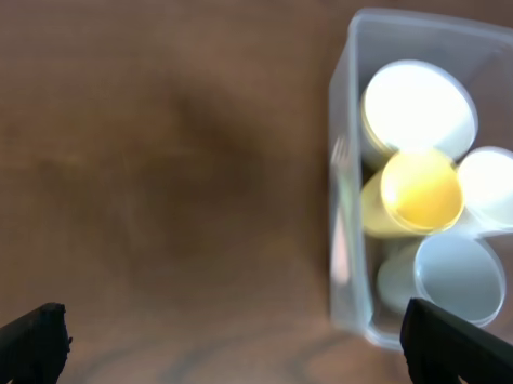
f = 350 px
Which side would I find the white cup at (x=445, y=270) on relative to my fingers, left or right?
right

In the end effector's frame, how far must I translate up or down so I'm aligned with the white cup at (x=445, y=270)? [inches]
5.5 down

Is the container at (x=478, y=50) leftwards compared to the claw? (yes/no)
no

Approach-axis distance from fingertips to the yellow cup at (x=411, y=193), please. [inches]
8.7

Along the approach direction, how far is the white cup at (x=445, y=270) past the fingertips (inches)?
7.7

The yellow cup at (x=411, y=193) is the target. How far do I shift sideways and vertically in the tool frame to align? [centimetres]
17.0 right, 6.8 down

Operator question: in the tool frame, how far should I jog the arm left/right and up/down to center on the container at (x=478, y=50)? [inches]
10.7 right, 1.9 up

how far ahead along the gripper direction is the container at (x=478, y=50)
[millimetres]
337

